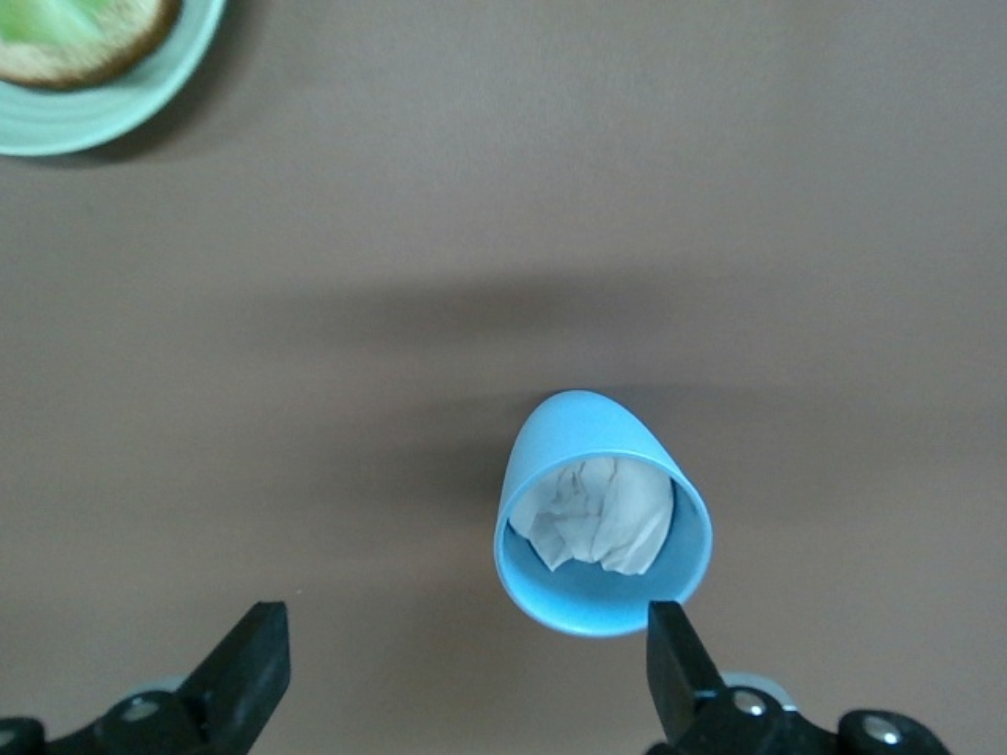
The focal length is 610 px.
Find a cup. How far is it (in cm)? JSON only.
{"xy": [578, 598], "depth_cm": 25.2}
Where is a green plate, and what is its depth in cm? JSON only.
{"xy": [43, 121], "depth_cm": 25.9}
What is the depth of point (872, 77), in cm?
26.9
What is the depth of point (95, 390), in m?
0.31
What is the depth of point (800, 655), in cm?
36.6
